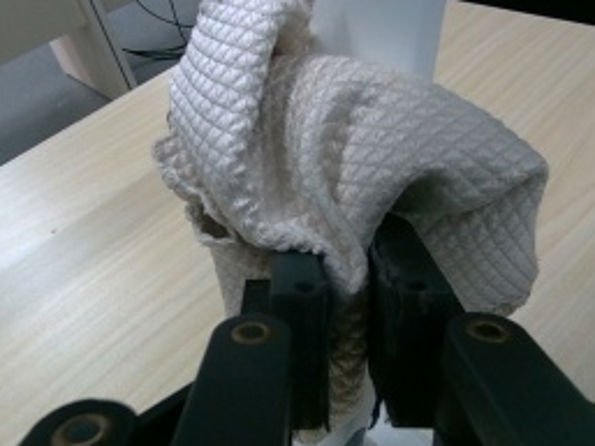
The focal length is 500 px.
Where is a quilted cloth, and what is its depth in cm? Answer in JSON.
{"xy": [318, 142], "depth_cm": 9.0}
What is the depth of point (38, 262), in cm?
31.0
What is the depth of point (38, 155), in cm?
40.0
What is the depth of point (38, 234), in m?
0.330
